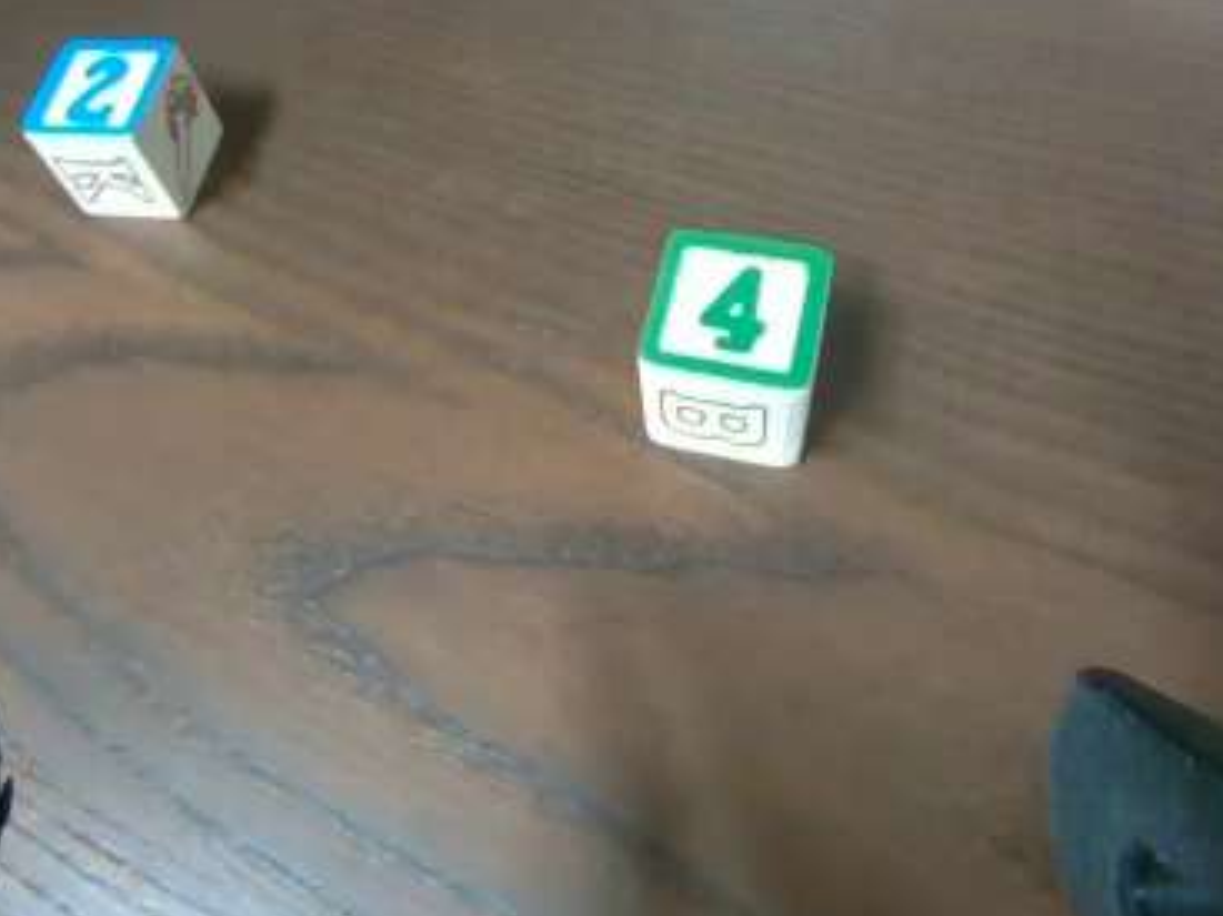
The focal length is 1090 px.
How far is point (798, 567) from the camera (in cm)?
19.4
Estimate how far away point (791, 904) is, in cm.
16.7
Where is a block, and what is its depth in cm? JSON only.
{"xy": [734, 324], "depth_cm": 18.7}
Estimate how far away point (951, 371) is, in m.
0.21
